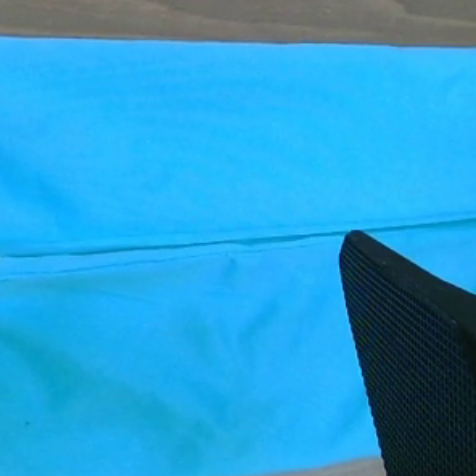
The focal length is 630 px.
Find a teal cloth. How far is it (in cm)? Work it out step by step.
Position in the image: (164, 192)
Endpoints: (282, 45), (282, 470)
Size in the image = 470 − 45 = 425 px
Physical size ≈ 22.0 cm
Depth = focal length × physical size ÷ size in the image = 630 × 22.0 ÷ 425 = 32.6 cm
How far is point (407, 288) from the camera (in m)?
0.105
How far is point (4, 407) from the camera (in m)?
0.282
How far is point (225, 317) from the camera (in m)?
0.316
